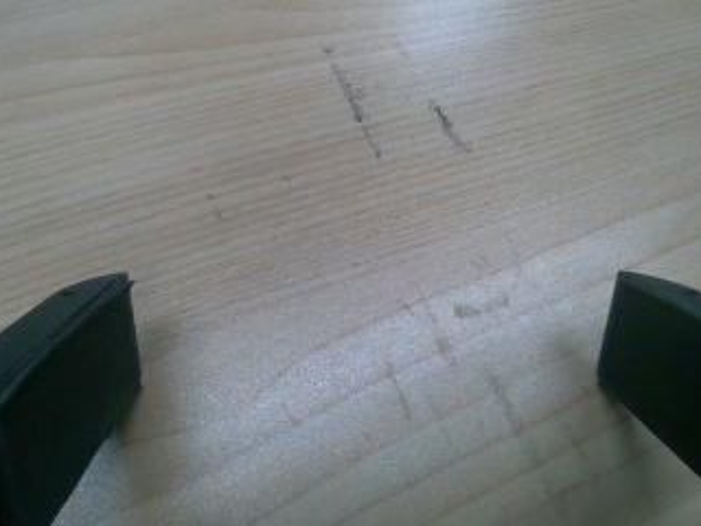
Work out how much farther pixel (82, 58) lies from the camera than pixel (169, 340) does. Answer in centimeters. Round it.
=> 3 centimetres
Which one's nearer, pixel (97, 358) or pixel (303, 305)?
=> pixel (97, 358)
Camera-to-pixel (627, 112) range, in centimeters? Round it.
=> 13 centimetres
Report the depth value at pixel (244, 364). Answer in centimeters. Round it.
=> 10 centimetres
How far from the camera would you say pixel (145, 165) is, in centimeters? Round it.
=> 12 centimetres
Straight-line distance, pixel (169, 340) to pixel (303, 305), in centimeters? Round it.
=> 3 centimetres
